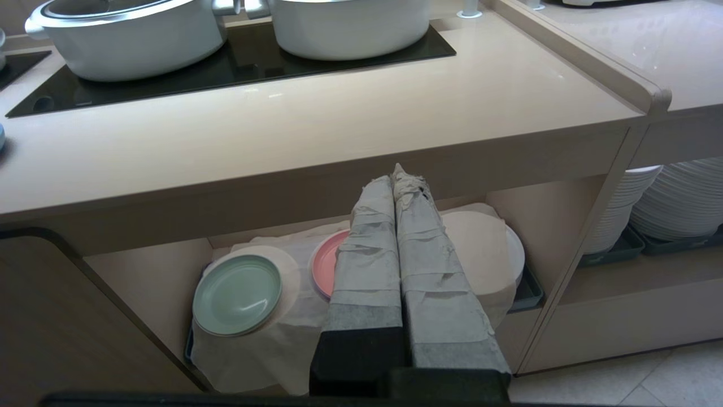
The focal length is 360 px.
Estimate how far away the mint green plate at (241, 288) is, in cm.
74.4
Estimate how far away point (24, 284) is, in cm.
49.4
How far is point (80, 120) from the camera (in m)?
0.577
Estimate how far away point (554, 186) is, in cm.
67.9
